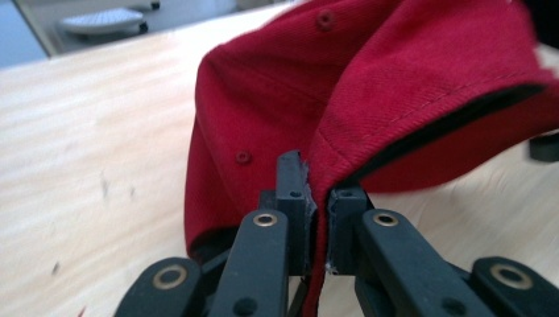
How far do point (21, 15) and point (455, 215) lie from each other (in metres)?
1.412

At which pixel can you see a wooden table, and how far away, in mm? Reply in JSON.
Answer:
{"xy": [85, 151], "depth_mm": 291}

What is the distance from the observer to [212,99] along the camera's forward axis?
0.166 metres

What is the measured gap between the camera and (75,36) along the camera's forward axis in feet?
5.217

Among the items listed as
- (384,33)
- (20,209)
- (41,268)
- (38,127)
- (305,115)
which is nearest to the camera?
(384,33)

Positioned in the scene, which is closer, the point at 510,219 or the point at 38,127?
the point at 510,219

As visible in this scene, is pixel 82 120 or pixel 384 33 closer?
pixel 384 33

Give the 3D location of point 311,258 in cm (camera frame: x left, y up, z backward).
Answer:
(-1.0, -2.9, -8.5)

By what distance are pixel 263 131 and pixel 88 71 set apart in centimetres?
35.3

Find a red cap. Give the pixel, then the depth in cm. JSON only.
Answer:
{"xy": [369, 99], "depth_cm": 9.1}

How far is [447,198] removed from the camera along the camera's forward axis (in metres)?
0.261

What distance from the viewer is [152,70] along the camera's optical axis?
1.292 ft

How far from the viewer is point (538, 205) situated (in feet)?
0.846

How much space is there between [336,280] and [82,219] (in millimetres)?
214

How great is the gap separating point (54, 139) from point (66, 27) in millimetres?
1622

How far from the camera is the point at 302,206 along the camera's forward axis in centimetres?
7.8

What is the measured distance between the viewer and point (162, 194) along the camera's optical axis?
258mm

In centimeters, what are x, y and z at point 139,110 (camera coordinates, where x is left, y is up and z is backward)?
(16.6, 5.7, -33.6)

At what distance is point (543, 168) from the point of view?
0.287 metres
